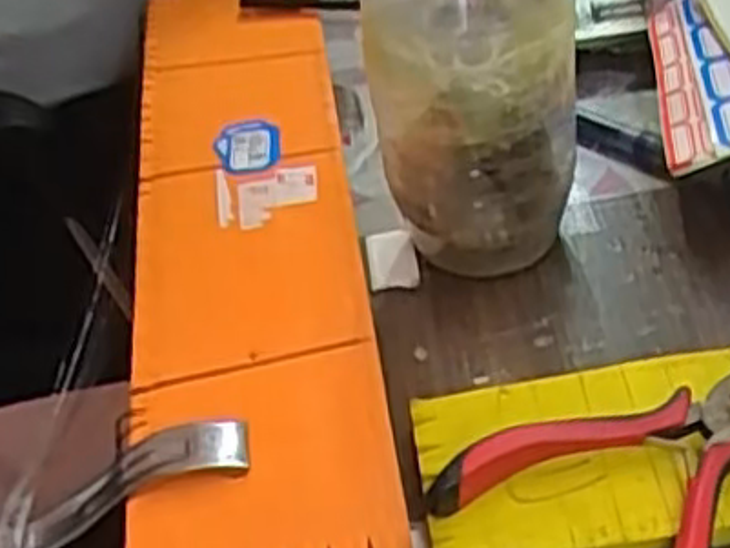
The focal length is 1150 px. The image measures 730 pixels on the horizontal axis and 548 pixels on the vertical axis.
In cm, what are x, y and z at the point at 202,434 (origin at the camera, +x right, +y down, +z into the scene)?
(-4.9, 4.9, 35.9)

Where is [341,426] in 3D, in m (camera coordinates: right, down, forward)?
(-0.007, 0.050, 0.373)

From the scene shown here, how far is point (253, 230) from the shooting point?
0.449m

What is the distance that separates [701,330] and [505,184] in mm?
87

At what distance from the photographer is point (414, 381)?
415mm

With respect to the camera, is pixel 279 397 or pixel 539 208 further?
pixel 539 208

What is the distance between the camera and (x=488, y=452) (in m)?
0.343

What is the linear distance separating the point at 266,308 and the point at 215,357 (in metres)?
0.025

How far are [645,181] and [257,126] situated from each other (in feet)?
0.547

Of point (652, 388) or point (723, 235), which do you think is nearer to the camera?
point (652, 388)

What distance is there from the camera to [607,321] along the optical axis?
416mm

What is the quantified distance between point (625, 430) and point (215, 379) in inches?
5.42

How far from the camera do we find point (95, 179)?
71.4 cm

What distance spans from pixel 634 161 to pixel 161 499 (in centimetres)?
24.6

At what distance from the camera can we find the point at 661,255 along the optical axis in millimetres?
436

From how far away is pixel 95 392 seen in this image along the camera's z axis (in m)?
0.856

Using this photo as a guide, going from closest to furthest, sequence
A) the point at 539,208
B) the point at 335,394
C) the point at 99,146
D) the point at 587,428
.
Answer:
the point at 587,428 → the point at 335,394 → the point at 539,208 → the point at 99,146

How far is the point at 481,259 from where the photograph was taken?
0.431 m

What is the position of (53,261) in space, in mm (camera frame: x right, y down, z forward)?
(-198, -8, 763)

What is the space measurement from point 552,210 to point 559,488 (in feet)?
0.407

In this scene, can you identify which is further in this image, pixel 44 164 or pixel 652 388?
pixel 44 164

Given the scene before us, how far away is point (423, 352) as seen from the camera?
417 millimetres

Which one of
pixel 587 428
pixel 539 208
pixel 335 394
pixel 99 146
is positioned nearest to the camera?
pixel 587 428
